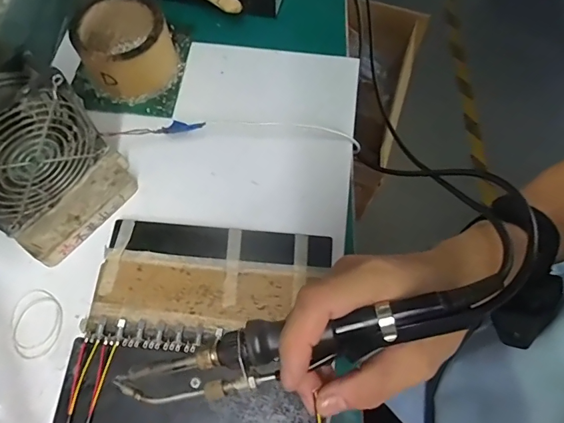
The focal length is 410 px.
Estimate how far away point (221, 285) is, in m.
0.36
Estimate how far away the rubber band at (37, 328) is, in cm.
36.4
